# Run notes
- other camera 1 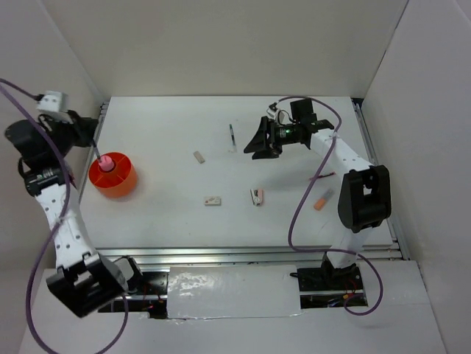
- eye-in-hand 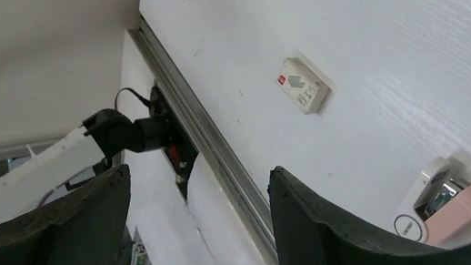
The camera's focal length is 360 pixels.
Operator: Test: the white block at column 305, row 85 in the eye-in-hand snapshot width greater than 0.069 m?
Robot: no
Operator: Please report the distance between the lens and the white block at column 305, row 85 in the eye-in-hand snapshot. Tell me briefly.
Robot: Roughly 0.340 m.
